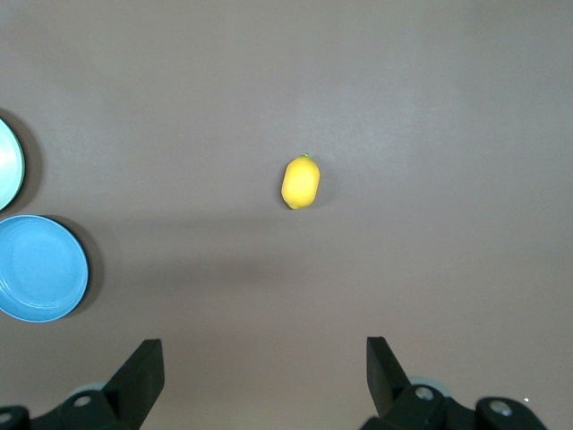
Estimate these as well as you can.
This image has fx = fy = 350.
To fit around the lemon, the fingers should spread 0.056 m.
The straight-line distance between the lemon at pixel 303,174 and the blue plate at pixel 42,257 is 0.503 m.
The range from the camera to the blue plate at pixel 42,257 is 0.632 m.
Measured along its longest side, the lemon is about 0.093 m.
